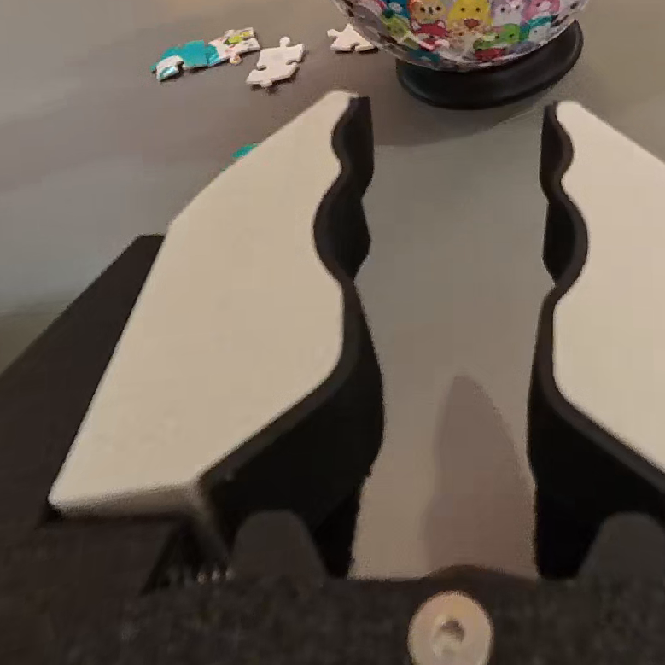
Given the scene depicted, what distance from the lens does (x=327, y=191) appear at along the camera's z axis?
0.324 feet

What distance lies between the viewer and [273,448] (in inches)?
2.84

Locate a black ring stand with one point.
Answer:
[489, 89]

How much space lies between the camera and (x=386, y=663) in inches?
2.16

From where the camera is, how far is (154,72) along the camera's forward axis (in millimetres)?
386
